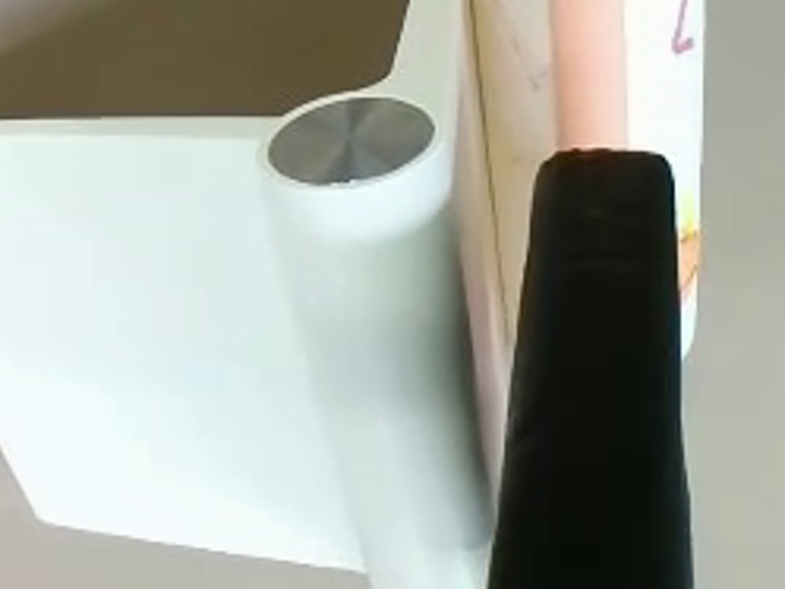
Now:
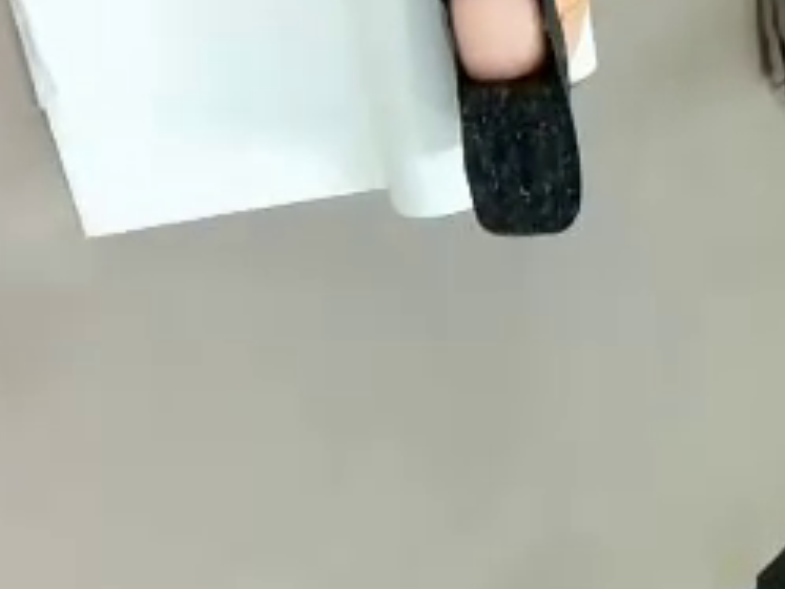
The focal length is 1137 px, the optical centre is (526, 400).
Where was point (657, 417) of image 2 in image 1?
[716, 546]
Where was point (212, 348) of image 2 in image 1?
[195, 585]
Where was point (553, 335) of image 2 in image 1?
hidden
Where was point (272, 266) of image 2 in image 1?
hidden
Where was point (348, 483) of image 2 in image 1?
out of view
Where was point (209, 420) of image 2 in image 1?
out of view
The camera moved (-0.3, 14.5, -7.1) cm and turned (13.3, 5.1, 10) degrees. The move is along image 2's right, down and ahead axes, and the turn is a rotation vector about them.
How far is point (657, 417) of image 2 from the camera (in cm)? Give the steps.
Same point in image 1: (716, 546)
Lens distortion: small
With the camera's turn undone = (716, 546) rotated by (-13.3, -5.1, -10) degrees = (668, 794)
Shift in y = 794 − 417 = 377 px
Pixels from centre = 794 − 400 = 394 px
Depth = (focal length × move down − pixels from centre × move ahead) / shift = (1137 × 14.5 − 394 × (-7.1)) / 377 = (16486.5 − (-2797.4)) / 377 = 19283.9 / 377 = 51.2 cm
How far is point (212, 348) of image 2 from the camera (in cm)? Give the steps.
Same point in image 1: (195, 585)
Lens distortion: too large to triangulate
Depth by eye ≈ 33.0 cm
